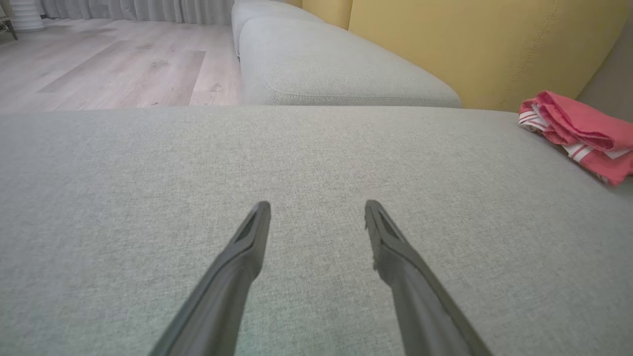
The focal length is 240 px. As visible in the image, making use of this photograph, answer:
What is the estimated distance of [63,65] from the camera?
1.398 metres

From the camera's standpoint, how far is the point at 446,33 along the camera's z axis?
0.733 m

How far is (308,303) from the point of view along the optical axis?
0.436ft

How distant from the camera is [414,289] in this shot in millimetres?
66

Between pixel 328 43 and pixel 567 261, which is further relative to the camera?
pixel 328 43

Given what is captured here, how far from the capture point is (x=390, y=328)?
0.424ft

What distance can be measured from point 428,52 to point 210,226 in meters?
0.930

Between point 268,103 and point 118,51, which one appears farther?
point 118,51

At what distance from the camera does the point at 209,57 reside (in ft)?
5.905

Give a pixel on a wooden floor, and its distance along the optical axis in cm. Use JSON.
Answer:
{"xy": [108, 59], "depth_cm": 155.1}

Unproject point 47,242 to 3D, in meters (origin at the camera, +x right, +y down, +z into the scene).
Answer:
(-0.165, 0.033, 0.139)

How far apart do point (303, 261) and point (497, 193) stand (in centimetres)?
19.9

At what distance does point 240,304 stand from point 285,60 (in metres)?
0.648

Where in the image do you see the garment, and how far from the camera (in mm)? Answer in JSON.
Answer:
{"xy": [580, 130], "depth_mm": 293}

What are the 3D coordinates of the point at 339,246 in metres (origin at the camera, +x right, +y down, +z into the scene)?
(0.015, 0.039, 0.161)

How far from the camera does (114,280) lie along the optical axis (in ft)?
0.421

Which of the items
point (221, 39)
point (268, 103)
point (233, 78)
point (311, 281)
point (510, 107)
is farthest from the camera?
point (221, 39)

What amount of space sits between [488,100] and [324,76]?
1.487ft

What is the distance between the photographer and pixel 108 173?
189 millimetres
